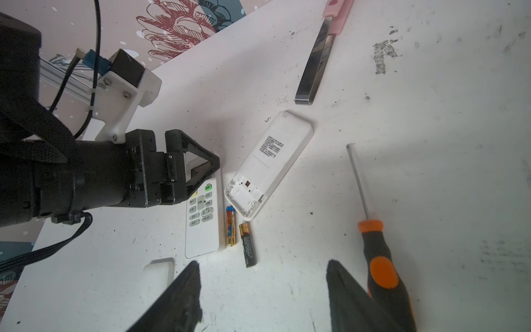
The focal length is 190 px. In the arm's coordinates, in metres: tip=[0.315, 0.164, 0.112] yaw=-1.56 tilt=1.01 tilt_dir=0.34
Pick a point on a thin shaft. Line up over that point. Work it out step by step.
Thin shaft: pixel (349, 150)
Going straight down, the gripper lands at: (311, 266)
Offset right in the picture ≈ 0.053 m
Offset up in the picture ≈ 0.101 m
Picture right, in the arm's axes = (cos(yaw), sin(yaw)) = (cos(-1.56), sin(-1.56)) = (0.011, -1.000)
Picture up, in the arm's axes = (-sin(yaw), cos(yaw)) = (1.000, 0.011)
Move = offset right × picture right + offset up × picture up = 0.053 × (0.011, -1.000) + 0.101 × (1.000, 0.011) = (0.102, -0.052) m
Target = tip + move = (0.315, 0.164) + (0.102, -0.052) = (0.417, 0.112) m
Distance to move = √(0.102² + (-0.052)²) = 0.114 m
Lined up before the move (within 0.02 m)? 0.114 ≥ 0.02, so no
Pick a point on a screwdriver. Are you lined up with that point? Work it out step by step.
Screwdriver: pixel (386, 287)
Going straight down, the gripper lands at: (311, 266)
Offset right in the picture ≈ 0.056 m
Offset up in the picture ≈ -0.012 m
Picture right, in the arm's axes = (cos(yaw), sin(yaw)) = (cos(-1.56), sin(-1.56)) = (0.011, -1.000)
Picture up, in the arm's axes = (-sin(yaw), cos(yaw)) = (1.000, 0.011)
Move = offset right × picture right + offset up × picture up = 0.056 × (0.011, -1.000) + (-0.012) × (1.000, 0.011) = (-0.011, -0.056) m
Target = tip + move = (0.315, 0.164) + (-0.011, -0.056) = (0.304, 0.108) m
Distance to move = √((-0.011)² + (-0.056)²) = 0.057 m
Lined up (within 0.02 m)? 0.057 ≥ 0.02, so no
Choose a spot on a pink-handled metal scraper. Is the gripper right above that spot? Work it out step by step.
Pink-handled metal scraper: pixel (318, 61)
Going straight down, the gripper lands at: (311, 266)
Offset right in the picture ≈ 0.040 m
Offset up in the picture ≈ 0.213 m
Picture right, in the arm's axes = (cos(yaw), sin(yaw)) = (cos(-1.56), sin(-1.56)) = (0.011, -1.000)
Picture up, in the arm's axes = (-sin(yaw), cos(yaw)) = (1.000, 0.011)
Move = offset right × picture right + offset up × picture up = 0.040 × (0.011, -1.000) + 0.213 × (1.000, 0.011) = (0.213, -0.038) m
Target = tip + move = (0.315, 0.164) + (0.213, -0.038) = (0.528, 0.126) m
Distance to move = √(0.213² + (-0.038)²) = 0.216 m
Lined up (within 0.02 m)? 0.216 ≥ 0.02, so no
